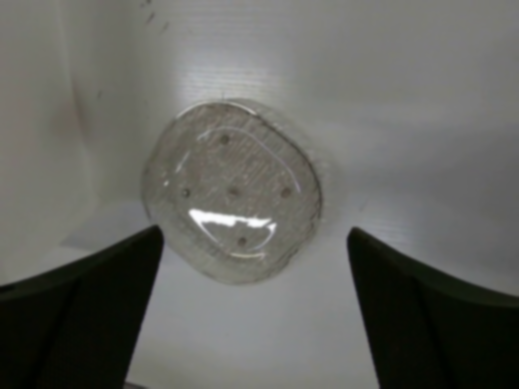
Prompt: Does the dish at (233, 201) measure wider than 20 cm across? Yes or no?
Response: no

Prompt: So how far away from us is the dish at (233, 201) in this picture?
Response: roughly 27.0 cm

